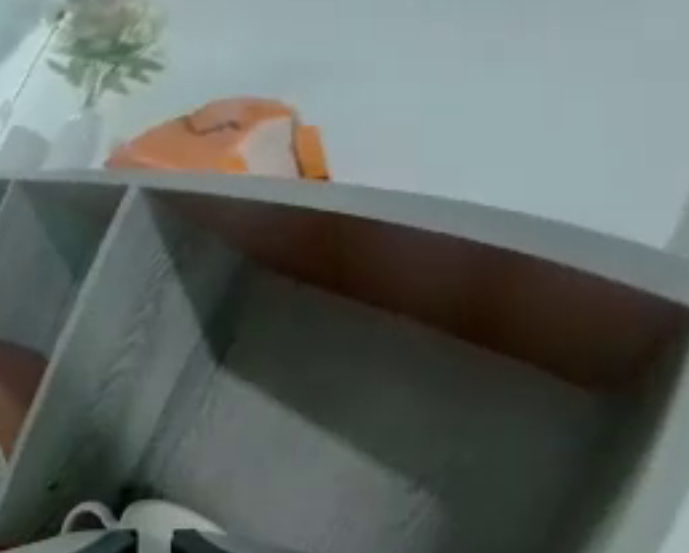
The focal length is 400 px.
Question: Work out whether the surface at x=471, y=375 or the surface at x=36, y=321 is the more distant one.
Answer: surface at x=36, y=321

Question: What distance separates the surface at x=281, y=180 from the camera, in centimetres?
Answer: 17

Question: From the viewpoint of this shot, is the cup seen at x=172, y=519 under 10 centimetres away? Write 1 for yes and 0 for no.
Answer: 0

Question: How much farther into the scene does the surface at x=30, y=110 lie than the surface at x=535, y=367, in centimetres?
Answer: 81

